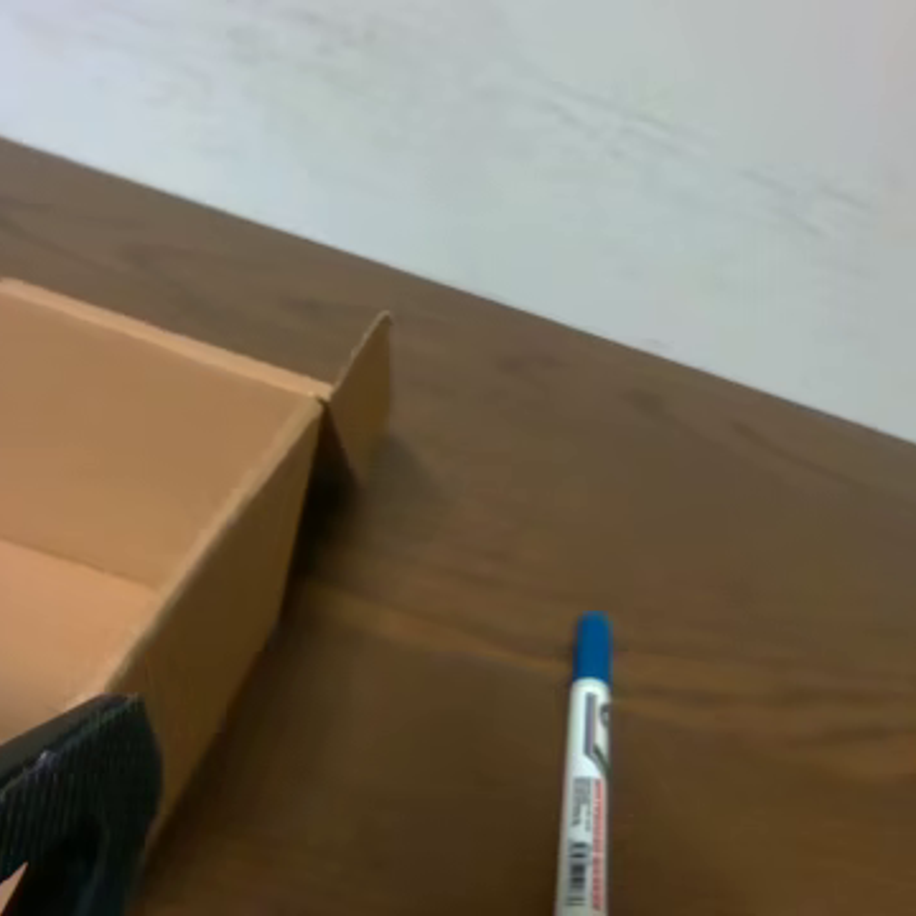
Operator: tcp to the marker along the approach axis, how far
(A) 2.0 centimeters (B) 6.2 centimeters (C) 11.0 centimeters (D) 3.5 centimeters
Robot: C
Operator: On the wrist camera, does the arm need to shift up or down to be pointed dead at the marker?
(A) down (B) up
Robot: A
Operator: How far sideways must you move the gripper to be aligned with the marker?
Robot: 1.1 centimeters to the right
